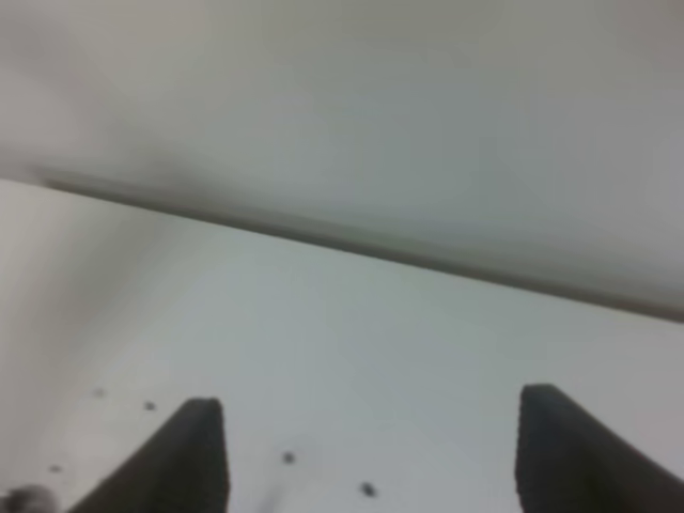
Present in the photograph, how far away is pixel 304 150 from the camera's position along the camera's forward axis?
2.001 feet

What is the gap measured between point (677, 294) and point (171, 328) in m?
0.488

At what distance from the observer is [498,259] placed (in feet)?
2.148

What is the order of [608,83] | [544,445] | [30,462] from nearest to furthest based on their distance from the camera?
[544,445], [608,83], [30,462]

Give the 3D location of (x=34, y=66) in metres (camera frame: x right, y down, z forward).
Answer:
(-0.307, -0.195, 0.654)

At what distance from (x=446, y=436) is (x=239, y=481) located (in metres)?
0.178

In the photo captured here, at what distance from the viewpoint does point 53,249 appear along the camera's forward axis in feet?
2.577

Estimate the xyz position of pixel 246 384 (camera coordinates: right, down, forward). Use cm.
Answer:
(-8.6, 11.4, 59.4)

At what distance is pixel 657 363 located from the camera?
0.486 m

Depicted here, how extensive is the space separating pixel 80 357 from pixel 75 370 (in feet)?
0.048

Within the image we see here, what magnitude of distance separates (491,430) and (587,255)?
199 millimetres

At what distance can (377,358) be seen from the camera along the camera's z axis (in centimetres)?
56.6

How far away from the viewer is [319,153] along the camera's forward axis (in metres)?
0.606

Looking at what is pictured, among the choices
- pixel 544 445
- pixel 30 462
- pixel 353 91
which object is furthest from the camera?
pixel 30 462

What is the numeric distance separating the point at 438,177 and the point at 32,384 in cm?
46.8

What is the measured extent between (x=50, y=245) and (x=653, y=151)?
664 millimetres

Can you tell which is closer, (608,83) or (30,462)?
(608,83)

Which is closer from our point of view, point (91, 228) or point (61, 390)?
point (61, 390)

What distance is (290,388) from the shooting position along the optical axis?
57.7 centimetres

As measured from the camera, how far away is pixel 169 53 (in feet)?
1.839

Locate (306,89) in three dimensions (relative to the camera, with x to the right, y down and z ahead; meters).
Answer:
(-0.028, -0.142, 0.535)

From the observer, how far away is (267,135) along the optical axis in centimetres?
61.1
